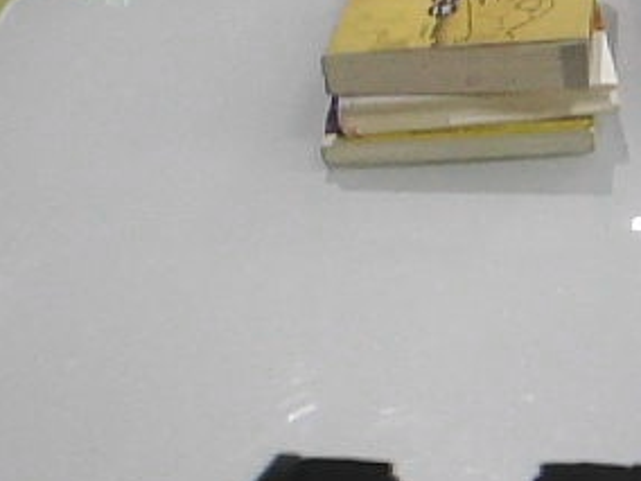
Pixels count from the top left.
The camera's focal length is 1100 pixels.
I'd like the distance from the camera to point column 547, row 450. [inches]
Answer: around 17in
I'd like the distance from the camera to point column 466, row 418. [inches]
Answer: around 18in
I'd like the distance from the camera to point column 57, row 251. [inches]
Answer: around 24in
